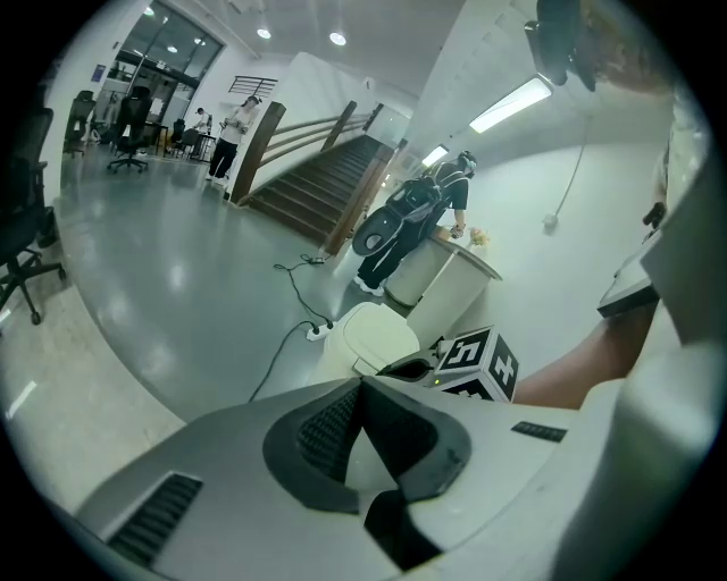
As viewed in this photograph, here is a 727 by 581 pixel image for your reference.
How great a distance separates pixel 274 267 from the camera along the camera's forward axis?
3.795 feet

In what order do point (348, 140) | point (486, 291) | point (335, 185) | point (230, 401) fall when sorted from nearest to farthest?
point (230, 401) < point (486, 291) < point (335, 185) < point (348, 140)

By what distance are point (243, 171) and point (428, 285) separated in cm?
249.1

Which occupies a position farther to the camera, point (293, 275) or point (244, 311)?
point (293, 275)

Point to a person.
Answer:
[417, 221]

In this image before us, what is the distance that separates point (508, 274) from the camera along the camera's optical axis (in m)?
1.082

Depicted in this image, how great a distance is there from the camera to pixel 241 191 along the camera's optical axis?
166.7 cm

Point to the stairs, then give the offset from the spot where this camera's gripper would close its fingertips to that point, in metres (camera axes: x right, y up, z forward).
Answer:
(319, 187), offset (-0.696, 1.669, 2.297)

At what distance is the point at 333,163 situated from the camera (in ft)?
9.490

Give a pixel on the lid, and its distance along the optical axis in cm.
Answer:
(381, 337), 39.7 cm

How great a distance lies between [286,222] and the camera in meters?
1.960

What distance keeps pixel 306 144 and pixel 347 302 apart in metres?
2.942

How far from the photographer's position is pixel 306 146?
2397 millimetres

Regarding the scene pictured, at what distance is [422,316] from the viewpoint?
3.918 feet

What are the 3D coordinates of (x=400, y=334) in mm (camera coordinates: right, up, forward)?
(101, -121, 460)

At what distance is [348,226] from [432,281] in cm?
106.3

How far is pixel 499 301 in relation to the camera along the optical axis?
1074mm

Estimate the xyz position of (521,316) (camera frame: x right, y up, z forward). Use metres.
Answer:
(1.006, -0.162, 0.855)

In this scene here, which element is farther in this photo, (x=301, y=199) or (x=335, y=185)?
(x=335, y=185)

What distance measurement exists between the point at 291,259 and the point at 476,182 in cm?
276.3
